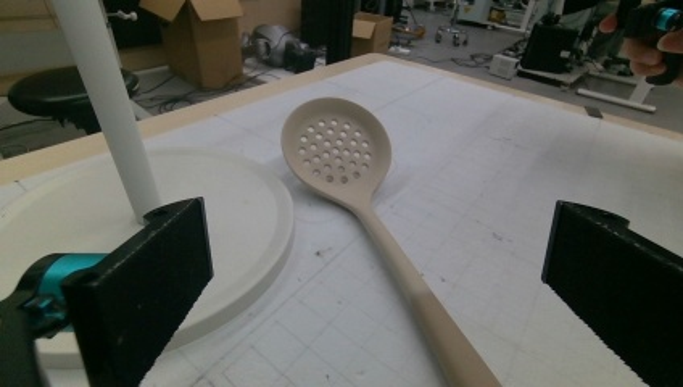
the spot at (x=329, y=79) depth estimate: 56.5 centimetres
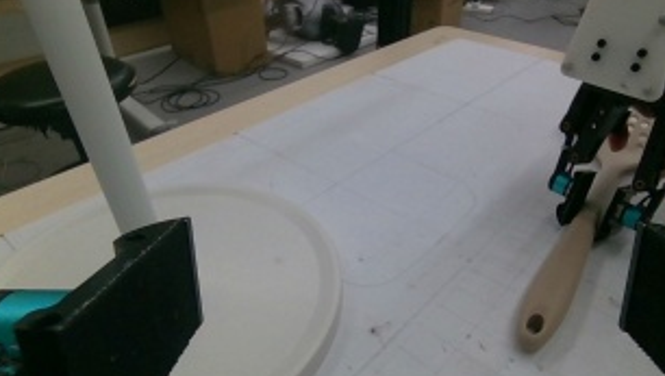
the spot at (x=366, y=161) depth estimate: 40.8 centimetres
